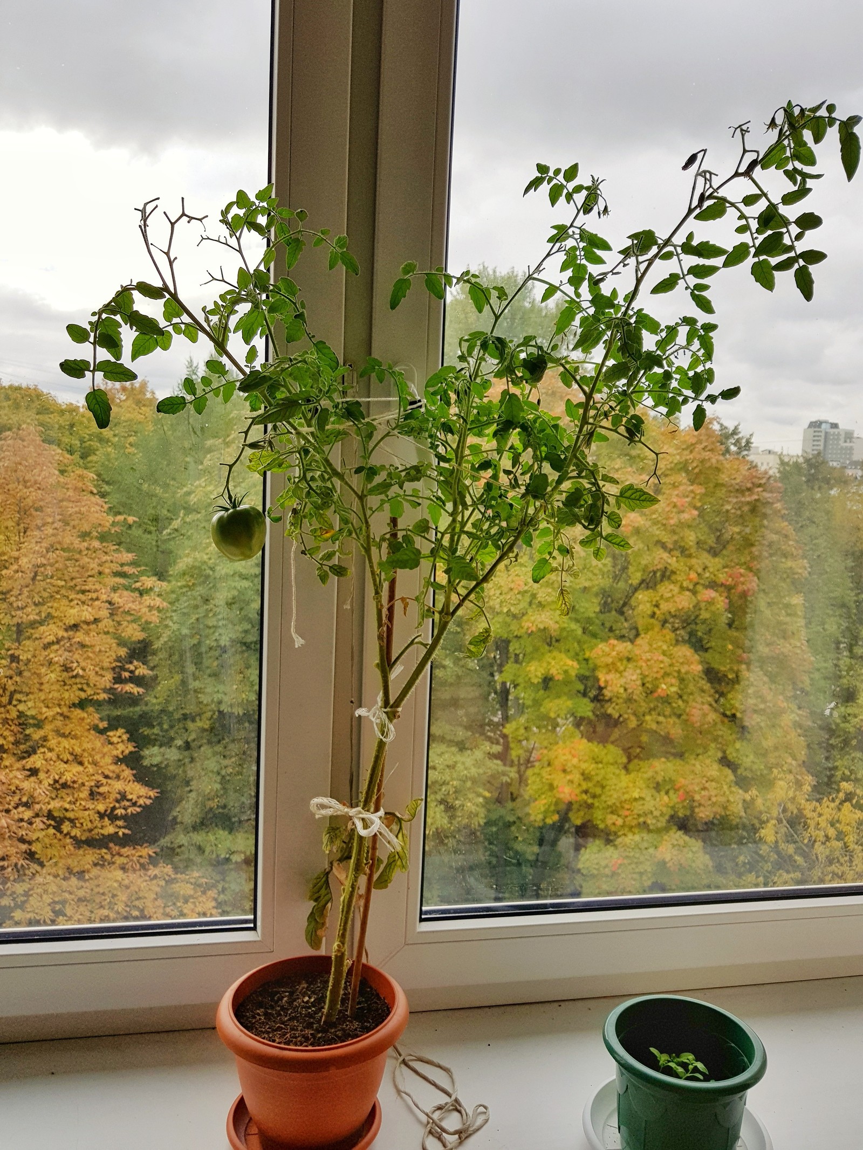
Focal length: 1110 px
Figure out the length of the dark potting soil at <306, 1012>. 141 mm
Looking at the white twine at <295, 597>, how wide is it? 5 mm
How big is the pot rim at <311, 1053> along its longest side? 162 mm
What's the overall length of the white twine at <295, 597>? 107 mm
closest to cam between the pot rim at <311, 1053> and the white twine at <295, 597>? The pot rim
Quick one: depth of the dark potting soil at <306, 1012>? 1030 mm
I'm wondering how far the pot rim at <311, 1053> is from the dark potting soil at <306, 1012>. 88 mm
